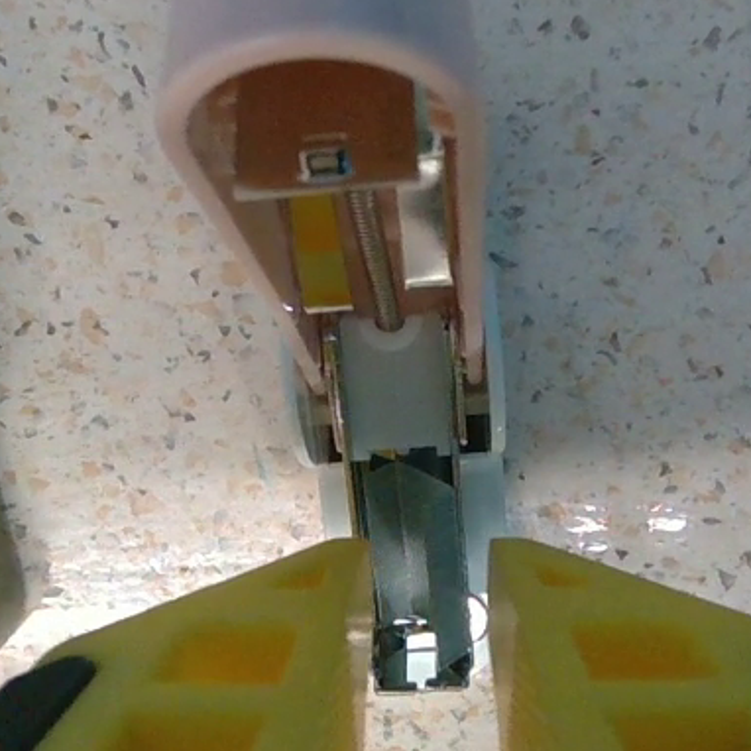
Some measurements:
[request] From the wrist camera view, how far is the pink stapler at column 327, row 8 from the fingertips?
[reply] Estimated at 7.1 centimetres.
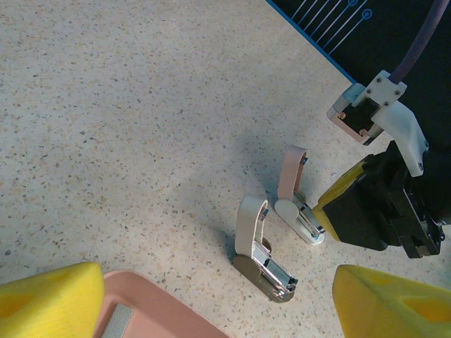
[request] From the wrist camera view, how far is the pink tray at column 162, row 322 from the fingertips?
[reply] Estimated at 13.1 centimetres.
